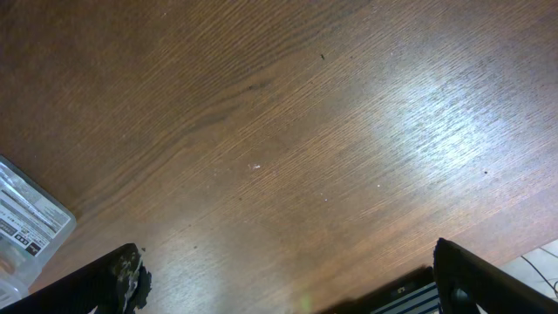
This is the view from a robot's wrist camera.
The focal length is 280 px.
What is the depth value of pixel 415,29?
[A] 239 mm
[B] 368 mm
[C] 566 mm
[A] 239 mm

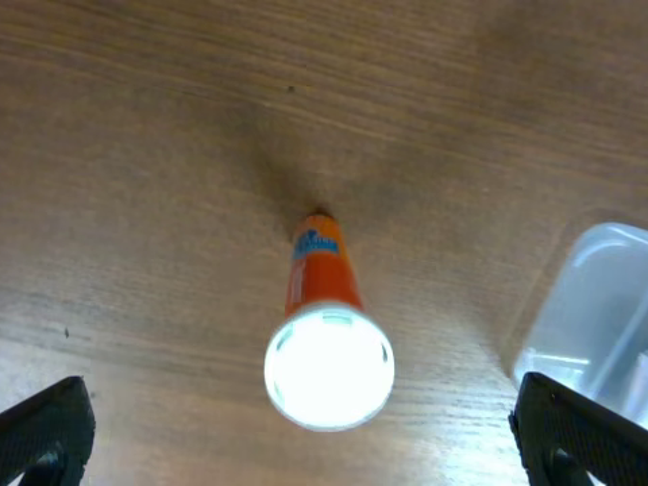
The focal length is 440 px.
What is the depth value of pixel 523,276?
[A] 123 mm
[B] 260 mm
[B] 260 mm

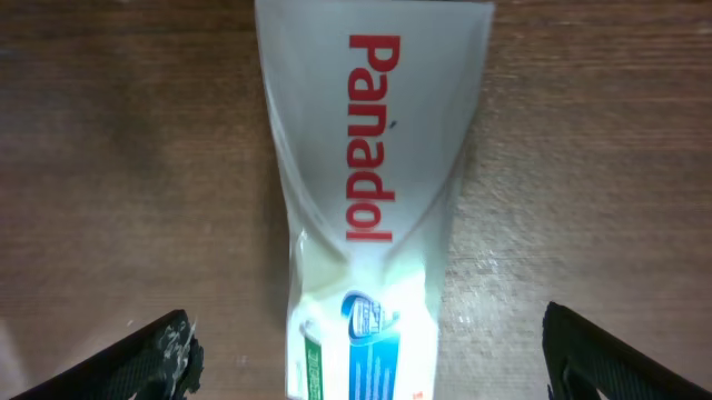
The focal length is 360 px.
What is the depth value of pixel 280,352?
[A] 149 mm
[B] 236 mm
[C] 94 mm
[A] 149 mm

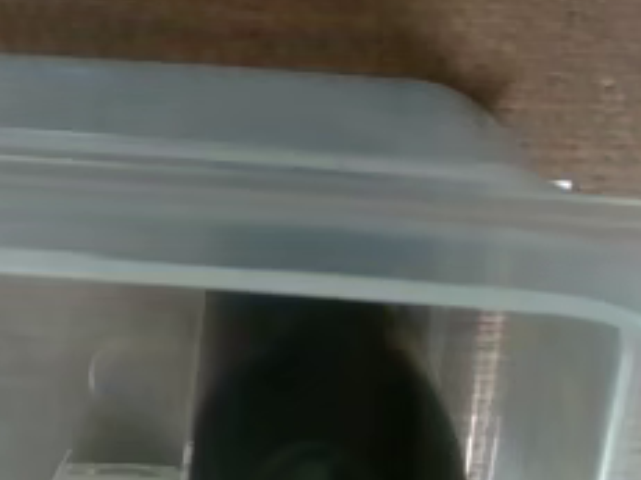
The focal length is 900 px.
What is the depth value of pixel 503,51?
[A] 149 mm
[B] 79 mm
[A] 149 mm

